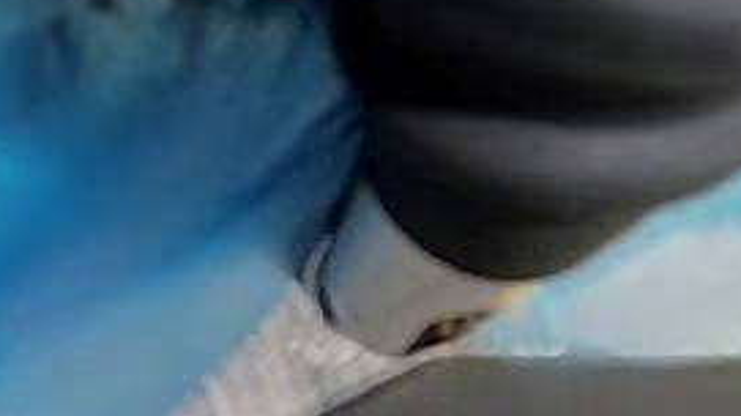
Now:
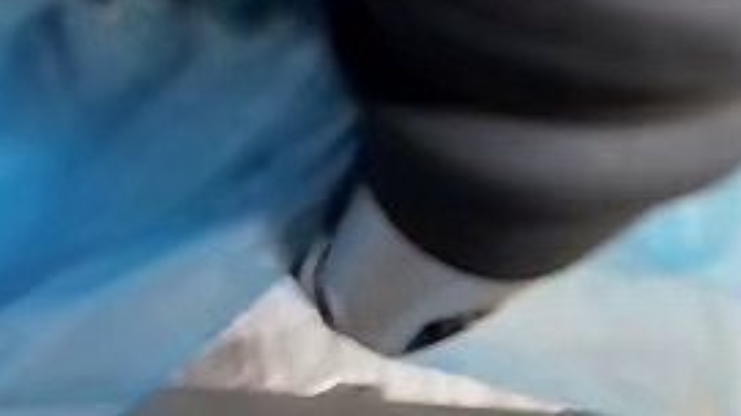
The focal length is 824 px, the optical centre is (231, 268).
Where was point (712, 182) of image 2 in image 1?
on the gripper
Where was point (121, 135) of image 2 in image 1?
moved
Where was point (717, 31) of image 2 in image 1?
on the gripper
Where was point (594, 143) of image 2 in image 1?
on the gripper
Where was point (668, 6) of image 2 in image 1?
on the gripper
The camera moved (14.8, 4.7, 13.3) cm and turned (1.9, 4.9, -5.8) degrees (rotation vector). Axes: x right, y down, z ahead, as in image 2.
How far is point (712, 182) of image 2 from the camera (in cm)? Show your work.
In image 1: it moves with the camera, so can't triangulate
Depth: about 6.6 cm
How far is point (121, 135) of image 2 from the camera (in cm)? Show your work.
In image 1: it moved, so can't triangulate
Depth: about 8.8 cm
